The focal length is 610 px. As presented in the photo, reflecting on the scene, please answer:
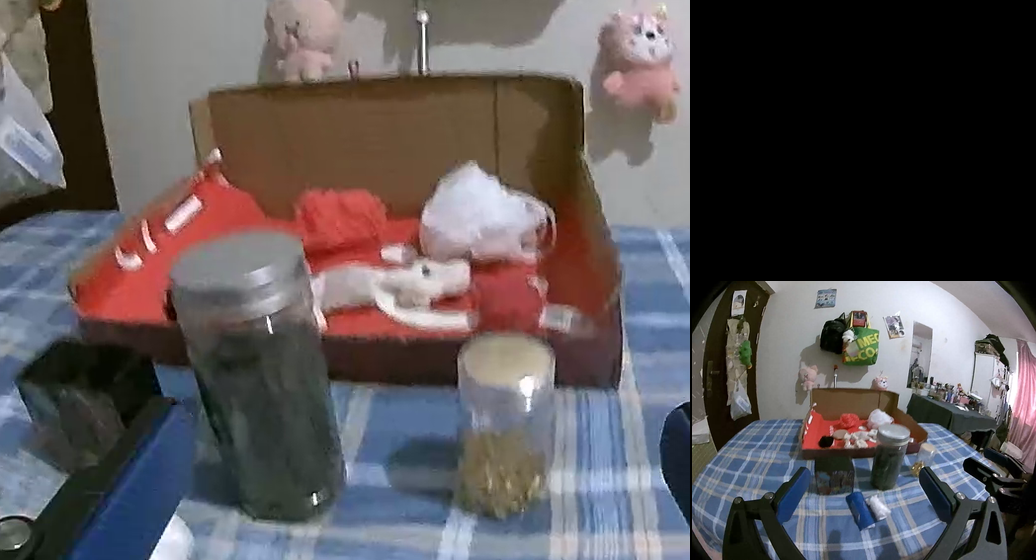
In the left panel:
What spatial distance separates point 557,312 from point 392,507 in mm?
163

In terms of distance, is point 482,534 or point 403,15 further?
point 403,15

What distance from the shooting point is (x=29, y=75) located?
1.297 meters

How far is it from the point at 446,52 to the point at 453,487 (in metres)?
1.219

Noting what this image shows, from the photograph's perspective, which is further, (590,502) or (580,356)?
(580,356)

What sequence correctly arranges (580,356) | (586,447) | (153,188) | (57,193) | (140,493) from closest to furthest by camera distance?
(140,493) → (586,447) → (580,356) → (57,193) → (153,188)

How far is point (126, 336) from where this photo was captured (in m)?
0.394

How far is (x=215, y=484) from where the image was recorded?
302mm

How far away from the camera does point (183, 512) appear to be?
284 mm

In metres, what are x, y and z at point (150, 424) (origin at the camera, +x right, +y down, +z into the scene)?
(-0.034, 0.025, 0.101)

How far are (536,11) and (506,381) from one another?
4.011 ft

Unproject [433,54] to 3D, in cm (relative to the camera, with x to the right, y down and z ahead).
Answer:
(19.6, -51.8, 132.7)

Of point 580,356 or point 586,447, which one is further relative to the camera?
point 580,356

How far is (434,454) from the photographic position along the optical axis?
30.6cm

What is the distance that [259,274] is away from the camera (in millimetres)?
226

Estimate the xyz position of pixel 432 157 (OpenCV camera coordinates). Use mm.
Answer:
(81, -115, 557)

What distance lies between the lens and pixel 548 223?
486 millimetres

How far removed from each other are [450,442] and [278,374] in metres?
0.118

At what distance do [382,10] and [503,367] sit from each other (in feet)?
4.128

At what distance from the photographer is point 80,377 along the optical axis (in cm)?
28.5

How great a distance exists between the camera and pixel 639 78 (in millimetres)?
1128

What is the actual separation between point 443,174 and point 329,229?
0.134 meters

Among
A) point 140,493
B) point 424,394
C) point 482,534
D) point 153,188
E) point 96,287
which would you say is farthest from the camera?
point 153,188
